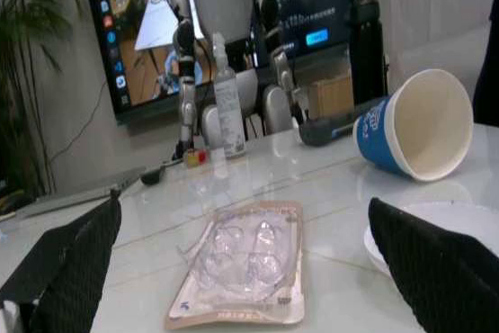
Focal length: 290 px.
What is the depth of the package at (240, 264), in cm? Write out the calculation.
True size ≈ 10.0 cm
Edge pixels: (188, 266), (300, 263)
Size in pixels = √((300 − 188)² + (266 − 263)²) = 112 px
Depth = focal length × true size ÷ size in pixels = 290 × 10.0 ÷ 112 = 25.9 cm
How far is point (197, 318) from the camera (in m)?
0.221
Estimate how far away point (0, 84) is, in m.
2.323
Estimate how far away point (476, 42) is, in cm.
111.7
